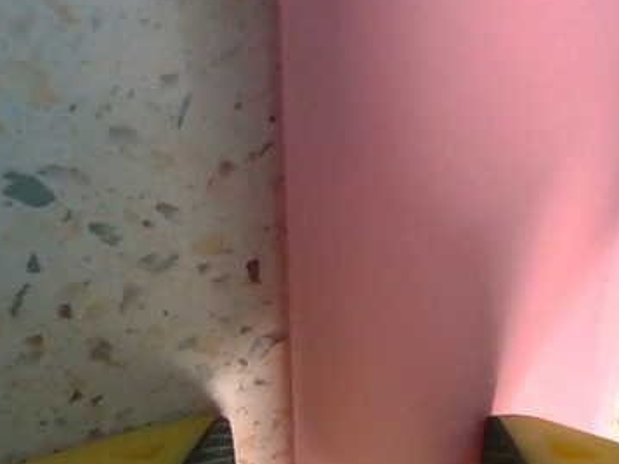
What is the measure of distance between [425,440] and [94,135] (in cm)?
7.2

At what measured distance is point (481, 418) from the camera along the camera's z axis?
116 mm

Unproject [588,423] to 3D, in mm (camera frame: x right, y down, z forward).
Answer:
(65, 44, 154)

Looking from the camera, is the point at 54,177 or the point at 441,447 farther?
the point at 441,447

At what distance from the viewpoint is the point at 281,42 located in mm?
75

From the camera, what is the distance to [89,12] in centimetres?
6.3

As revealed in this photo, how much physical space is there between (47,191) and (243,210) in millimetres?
23

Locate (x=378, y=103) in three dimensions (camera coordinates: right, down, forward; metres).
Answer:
(0.009, -0.016, 0.083)

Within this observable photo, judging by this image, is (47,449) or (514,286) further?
(514,286)

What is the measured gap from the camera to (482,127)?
9.3 centimetres

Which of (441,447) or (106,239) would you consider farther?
(441,447)

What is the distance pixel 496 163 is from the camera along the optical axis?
0.320 ft

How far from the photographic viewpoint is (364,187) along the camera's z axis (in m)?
0.087

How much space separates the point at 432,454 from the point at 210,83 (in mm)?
72

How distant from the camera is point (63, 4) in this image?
6.2 centimetres

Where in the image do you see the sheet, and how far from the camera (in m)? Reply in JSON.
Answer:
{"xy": [484, 130], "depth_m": 0.094}

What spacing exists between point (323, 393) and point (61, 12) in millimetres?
63

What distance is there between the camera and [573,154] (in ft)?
0.361
